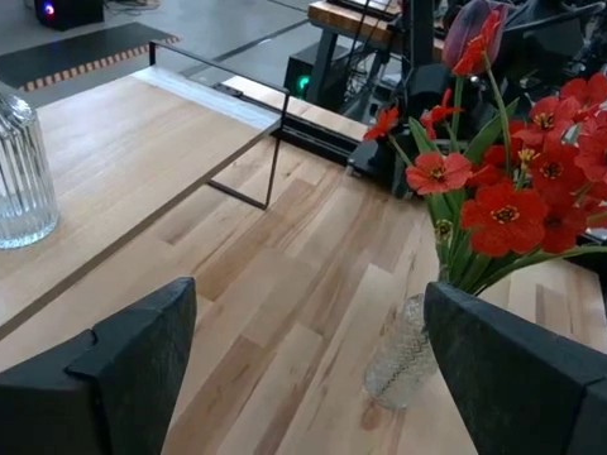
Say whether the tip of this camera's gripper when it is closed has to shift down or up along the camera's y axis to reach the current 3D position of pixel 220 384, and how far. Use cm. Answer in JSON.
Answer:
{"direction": "down", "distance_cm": 13.1}

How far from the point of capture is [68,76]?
8.203 ft

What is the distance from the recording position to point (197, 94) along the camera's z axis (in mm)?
503

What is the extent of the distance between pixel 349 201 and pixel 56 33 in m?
3.297

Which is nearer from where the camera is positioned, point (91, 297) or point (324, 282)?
point (91, 297)

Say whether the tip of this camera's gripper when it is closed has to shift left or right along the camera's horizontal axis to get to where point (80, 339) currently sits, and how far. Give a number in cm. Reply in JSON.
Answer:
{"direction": "left", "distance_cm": 4.2}

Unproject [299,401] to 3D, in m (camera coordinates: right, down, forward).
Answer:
(-0.005, 0.167, 0.392)

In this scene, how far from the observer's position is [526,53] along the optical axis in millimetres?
412

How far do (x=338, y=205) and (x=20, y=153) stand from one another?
1.532ft

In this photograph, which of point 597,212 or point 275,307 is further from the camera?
point 275,307

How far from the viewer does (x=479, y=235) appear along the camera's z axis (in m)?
0.210

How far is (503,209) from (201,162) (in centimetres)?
28.1

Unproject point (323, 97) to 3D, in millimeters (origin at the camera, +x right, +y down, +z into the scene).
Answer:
(91, -627, 1994)

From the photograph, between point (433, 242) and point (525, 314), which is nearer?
point (525, 314)

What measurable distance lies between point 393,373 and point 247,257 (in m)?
0.231

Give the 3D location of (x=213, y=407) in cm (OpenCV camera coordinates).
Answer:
(-8.3, 16.5, 36.9)

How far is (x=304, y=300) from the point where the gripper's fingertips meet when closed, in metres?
0.384

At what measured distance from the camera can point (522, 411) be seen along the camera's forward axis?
72 millimetres

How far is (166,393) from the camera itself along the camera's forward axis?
84 millimetres

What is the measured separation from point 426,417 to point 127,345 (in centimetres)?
41.0

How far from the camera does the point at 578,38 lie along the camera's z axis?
412 millimetres

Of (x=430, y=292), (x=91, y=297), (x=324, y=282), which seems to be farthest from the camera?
(x=324, y=282)

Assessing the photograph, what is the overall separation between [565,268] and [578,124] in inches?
18.84

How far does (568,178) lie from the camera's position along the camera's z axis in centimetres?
24.0

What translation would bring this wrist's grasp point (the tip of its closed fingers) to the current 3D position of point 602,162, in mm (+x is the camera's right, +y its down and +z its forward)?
(155, -55, 116)

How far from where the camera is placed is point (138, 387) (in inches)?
2.78

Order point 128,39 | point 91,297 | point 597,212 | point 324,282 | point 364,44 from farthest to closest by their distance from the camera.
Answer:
point 128,39 > point 364,44 > point 324,282 > point 91,297 > point 597,212
